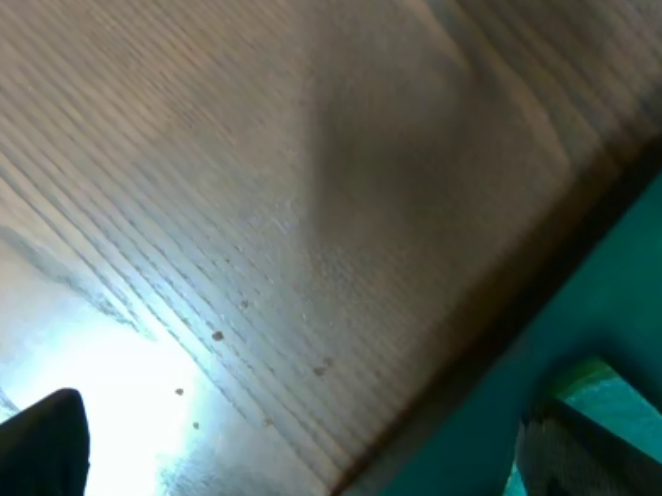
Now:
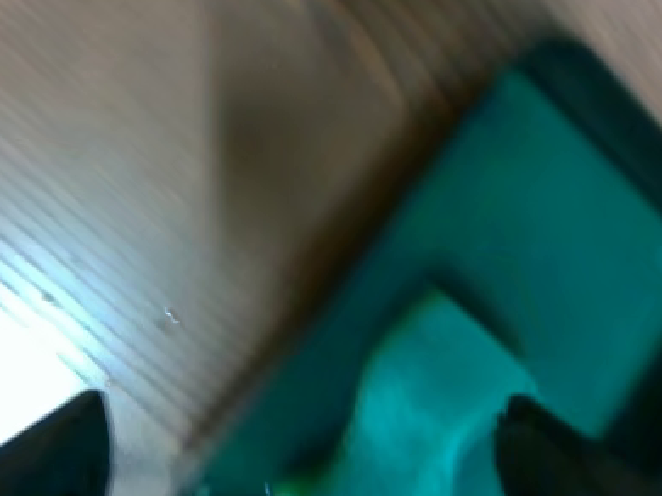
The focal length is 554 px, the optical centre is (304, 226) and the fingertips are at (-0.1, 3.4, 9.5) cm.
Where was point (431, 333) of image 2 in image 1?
[597, 407]
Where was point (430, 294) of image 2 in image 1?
[593, 365]
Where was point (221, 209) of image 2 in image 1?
[384, 264]
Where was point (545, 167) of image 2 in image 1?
out of view
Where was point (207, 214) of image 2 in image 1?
[370, 269]
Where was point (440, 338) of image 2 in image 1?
[606, 414]
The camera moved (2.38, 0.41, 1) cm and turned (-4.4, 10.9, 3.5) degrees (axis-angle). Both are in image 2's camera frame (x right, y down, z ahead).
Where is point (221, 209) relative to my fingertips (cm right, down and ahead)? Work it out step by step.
Match in image 1: (384, 264)
Lens distortion: small
With the camera's turn undone = (384, 264) rotated by (4.4, -10.9, -3.5) degrees = (279, 219)
Disparity in x = 279 − 221 = 58 px
Pixels from centre = 279 − 304 = -25 px
Depth = (focal length × move right − pixels from centre × move ahead) ÷ disparity = (554 × 2.38 − (-25) × 1) ÷ 58 = (1318.52 − (-25)) ÷ 58 = 1343.52 ÷ 58 = 23.2 cm
Right of the camera = (x − centre x) × depth ÷ focal length = (221 − 304) × 23.2 ÷ 554 = -3.5 cm
Down from the camera = (y − centre y) × depth ÷ focal length = (209 − 226) × 23.2 ÷ 554 = -0.7 cm
Offset = (right, down, depth) − fingertips = (-3.5, -0.7, 23.2) − (-0.1, 3.4, 9.5) = (-3.4, -4.1, 13.7) cm
Between the fingers? no
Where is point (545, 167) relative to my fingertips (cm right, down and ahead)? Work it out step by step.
Match in image 1: out of view, so can't triangulate
Estimated depth ≈ 27.1 cm
Right of the camera = (x − centre x) × depth ÷ focal length = (545 − 304) × 27.1 ÷ 554 = 11.8 cm
Down from the camera = (y − centre y) × depth ÷ focal length = (167 − 226) × 27.1 ÷ 554 = -2.9 cm
Offset = (right, down, depth) − fingertips = (11.8, -2.9, 27.1) − (-0.1, 3.4, 9.5) = (11.9, -6.3, 17.6) cm
Between the fingers? no
